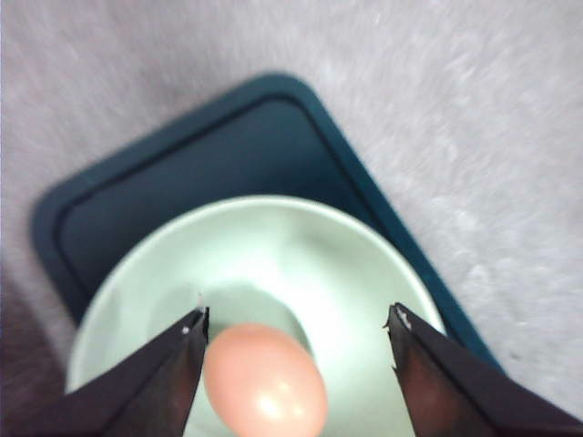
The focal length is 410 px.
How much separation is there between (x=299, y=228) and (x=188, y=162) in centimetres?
8.5

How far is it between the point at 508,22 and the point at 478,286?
16.7 cm

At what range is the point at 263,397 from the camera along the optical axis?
16.1 centimetres

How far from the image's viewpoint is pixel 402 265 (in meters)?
0.163

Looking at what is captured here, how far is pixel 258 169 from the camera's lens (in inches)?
8.88

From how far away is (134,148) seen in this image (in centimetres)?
22.0

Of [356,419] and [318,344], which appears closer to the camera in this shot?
[356,419]

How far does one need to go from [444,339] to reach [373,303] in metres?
0.078

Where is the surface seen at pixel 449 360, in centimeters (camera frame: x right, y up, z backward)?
(3.3, -3.2, -9.3)

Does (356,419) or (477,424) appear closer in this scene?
(477,424)

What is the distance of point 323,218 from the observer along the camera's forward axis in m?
0.165

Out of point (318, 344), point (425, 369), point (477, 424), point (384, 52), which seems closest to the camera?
point (477, 424)

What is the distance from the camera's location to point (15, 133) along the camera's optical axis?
0.223 m

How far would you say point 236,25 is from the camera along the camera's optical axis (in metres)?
0.246

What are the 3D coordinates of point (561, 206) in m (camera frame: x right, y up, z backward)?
(0.148, 0.007, -0.239)

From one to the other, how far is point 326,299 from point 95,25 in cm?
20.4

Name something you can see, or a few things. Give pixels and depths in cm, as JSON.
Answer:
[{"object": "reddish-brown egg", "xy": [265, 381], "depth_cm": 16.4}]

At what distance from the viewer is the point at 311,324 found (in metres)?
0.204
